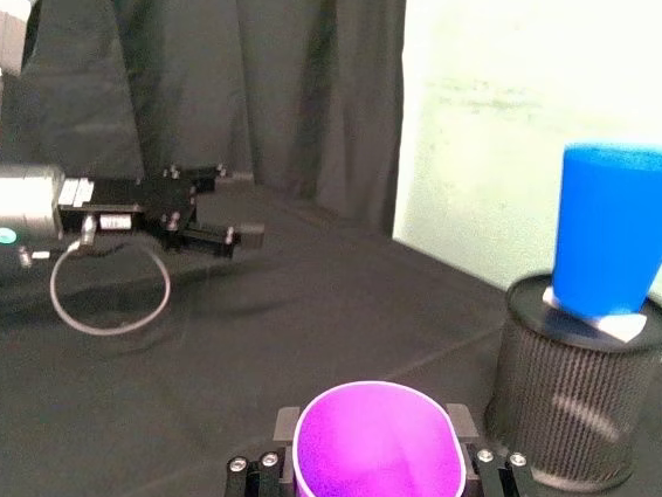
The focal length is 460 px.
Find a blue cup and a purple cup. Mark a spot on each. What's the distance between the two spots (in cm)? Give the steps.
Blue cup: at (622, 244), depth ≈ 21.7 cm
Purple cup: at (371, 467), depth ≈ 16.7 cm
Gap across the image ≈ 14.9 cm
Depth gap = 21.7 - 16.7 = 5.0 cm
Distance = √(gap across the image² + depth gap²) = √(14.9² + 5.0²) = 15.7 cm
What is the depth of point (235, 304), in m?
0.454
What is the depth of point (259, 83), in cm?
81.0
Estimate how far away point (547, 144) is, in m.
0.724
